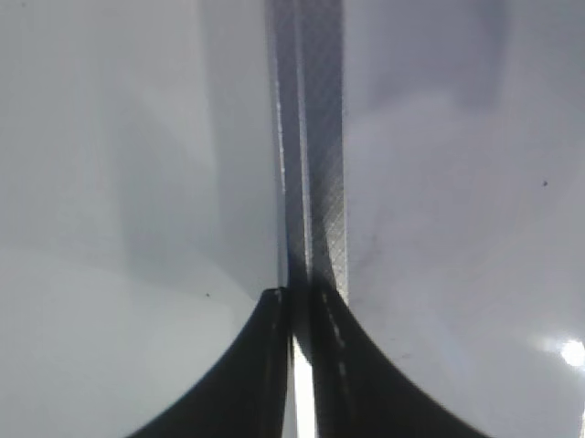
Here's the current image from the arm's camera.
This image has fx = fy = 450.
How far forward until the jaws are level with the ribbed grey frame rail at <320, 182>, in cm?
1.3 centimetres
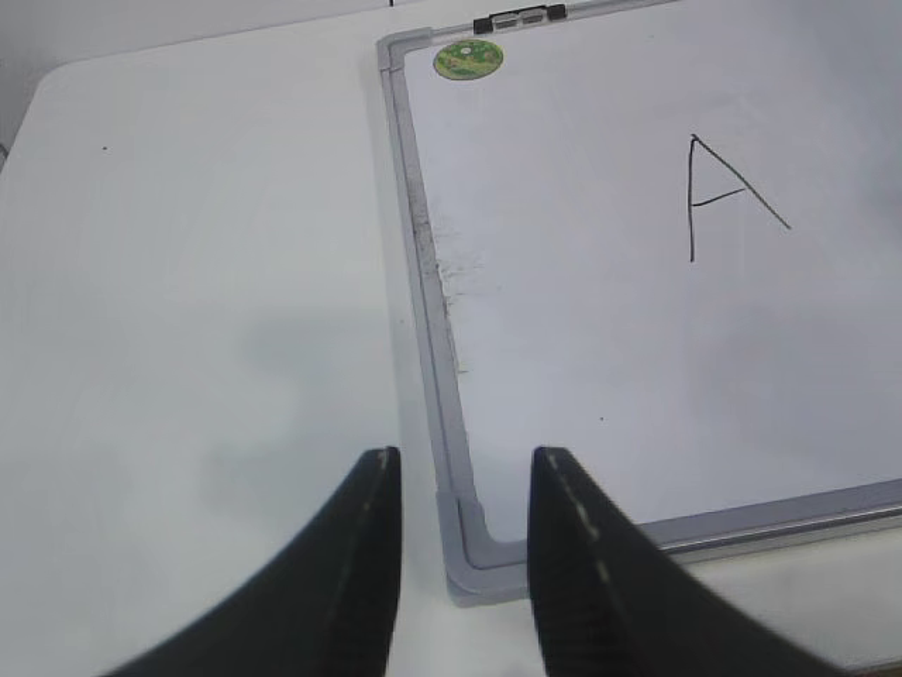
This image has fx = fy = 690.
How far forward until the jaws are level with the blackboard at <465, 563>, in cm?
14.1 centimetres
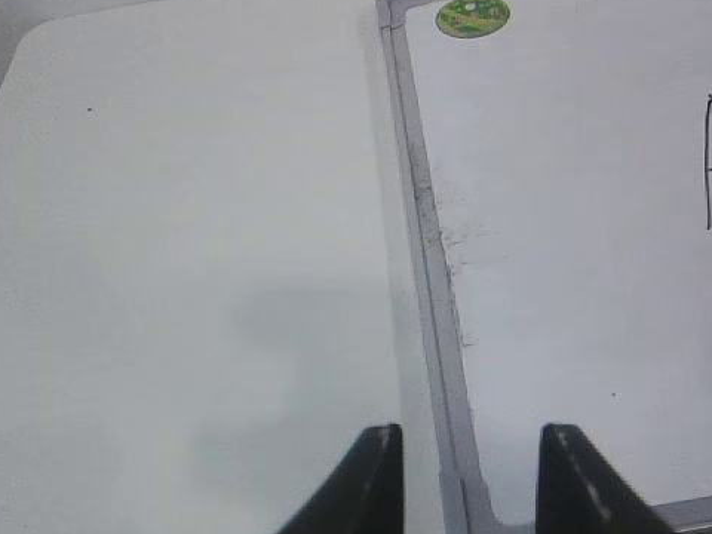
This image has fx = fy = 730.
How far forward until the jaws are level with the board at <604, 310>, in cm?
23.9 centimetres
